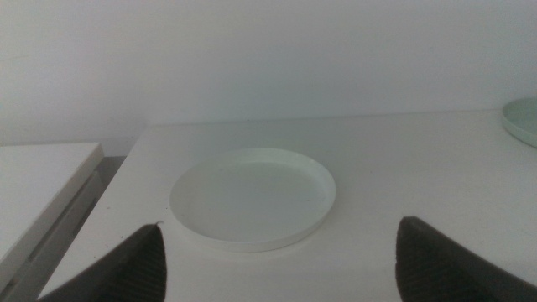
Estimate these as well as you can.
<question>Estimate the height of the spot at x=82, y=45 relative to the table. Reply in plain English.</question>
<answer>Its height is 0.137 meters.</answer>
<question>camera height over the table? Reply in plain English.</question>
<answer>It's 0.253 meters up.</answer>
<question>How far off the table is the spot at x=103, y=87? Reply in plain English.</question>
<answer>It's 0.071 meters up.</answer>
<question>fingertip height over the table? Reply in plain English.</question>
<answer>The drop is 0.171 meters.</answer>
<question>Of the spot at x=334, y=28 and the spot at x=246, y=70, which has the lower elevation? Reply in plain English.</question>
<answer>The spot at x=246, y=70 is lower.</answer>
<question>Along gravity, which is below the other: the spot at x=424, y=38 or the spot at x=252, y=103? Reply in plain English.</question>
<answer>It's the spot at x=252, y=103.</answer>
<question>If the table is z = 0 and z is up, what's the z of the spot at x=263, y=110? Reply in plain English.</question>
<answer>It's 0.018 meters up.</answer>
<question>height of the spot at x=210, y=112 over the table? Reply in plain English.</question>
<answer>It's 0.019 meters up.</answer>
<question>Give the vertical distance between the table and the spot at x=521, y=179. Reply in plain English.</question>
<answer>It's 0.000 meters up.</answer>
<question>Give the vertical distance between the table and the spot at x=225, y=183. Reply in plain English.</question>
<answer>It's 0.000 meters up.</answer>
